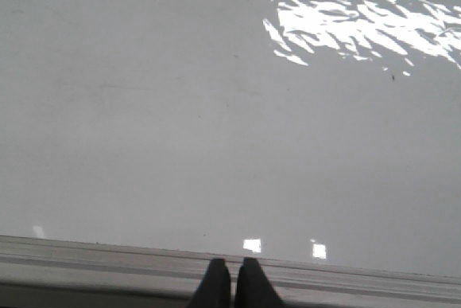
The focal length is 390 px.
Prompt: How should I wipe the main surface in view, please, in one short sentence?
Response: Please wipe it gently with a soft cloth to avoid scratching it.

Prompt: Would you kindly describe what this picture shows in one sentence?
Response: It shows a smooth, pale, glossy surface with bright reflections on it and a ridged strip running along its lower edge, with a gripper tip just in view.

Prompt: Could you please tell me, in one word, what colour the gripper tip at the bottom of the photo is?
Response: Black

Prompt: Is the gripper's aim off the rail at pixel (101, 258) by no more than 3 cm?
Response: no

